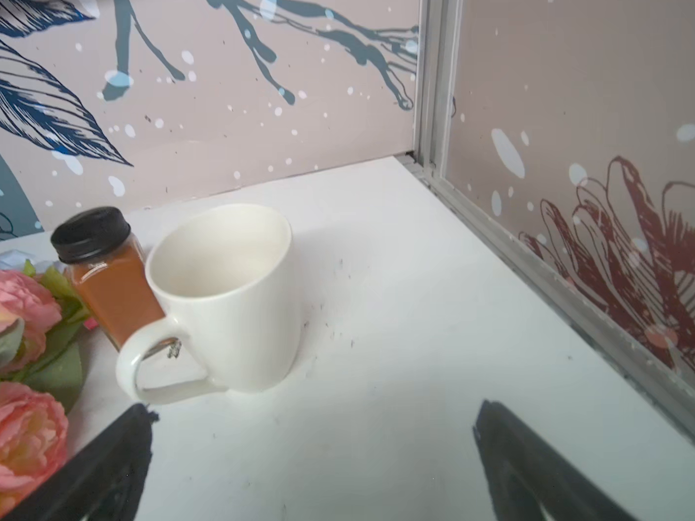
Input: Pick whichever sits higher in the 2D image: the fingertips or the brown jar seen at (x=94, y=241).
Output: the brown jar seen at (x=94, y=241)
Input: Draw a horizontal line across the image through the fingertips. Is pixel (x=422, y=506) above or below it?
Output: below
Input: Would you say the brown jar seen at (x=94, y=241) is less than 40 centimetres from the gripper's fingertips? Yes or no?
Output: yes
